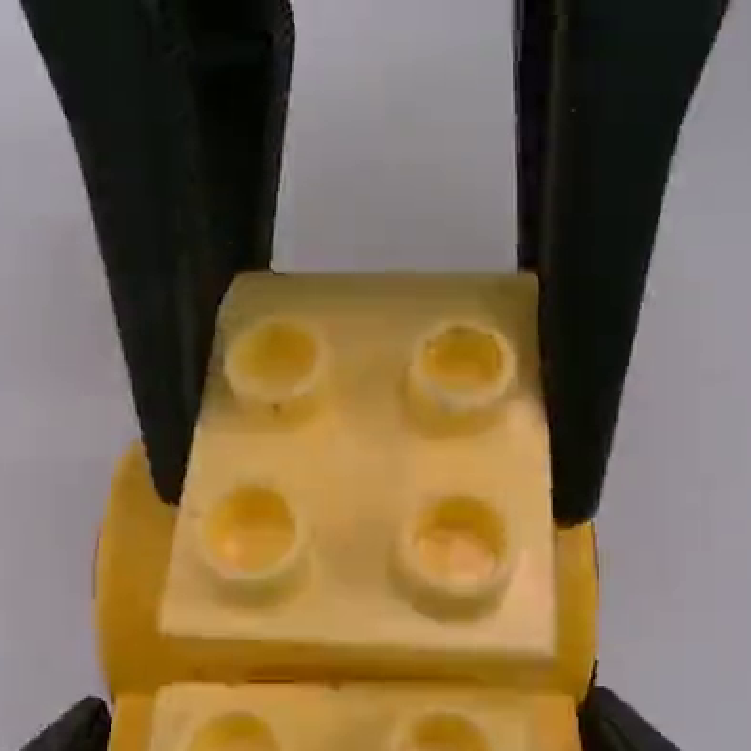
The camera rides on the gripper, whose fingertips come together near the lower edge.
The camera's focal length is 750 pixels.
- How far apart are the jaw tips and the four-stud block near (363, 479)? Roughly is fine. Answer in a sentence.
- The fingertips are 2 inches from the four-stud block near (363, 479).
